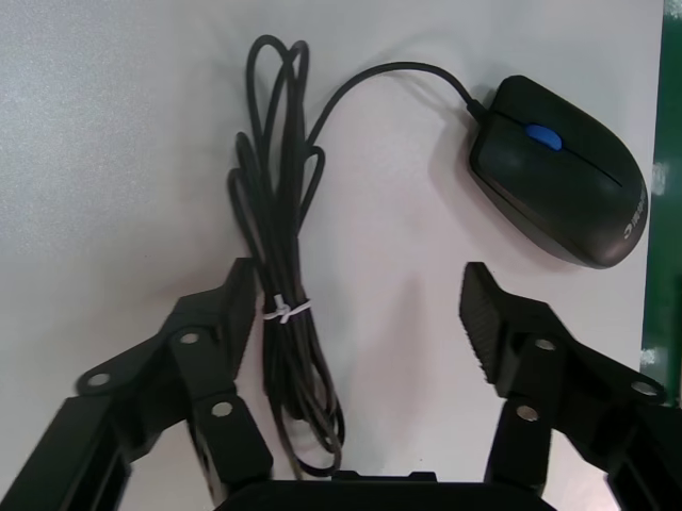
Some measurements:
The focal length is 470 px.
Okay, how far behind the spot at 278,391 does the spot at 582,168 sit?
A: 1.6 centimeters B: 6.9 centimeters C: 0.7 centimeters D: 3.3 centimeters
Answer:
D
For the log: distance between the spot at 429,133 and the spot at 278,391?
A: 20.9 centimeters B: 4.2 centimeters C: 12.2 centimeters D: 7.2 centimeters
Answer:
C
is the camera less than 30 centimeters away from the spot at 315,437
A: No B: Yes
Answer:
B
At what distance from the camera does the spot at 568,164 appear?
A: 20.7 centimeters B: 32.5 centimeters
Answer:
A
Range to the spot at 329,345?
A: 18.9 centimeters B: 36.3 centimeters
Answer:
A
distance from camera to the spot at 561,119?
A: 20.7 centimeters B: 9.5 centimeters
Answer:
A
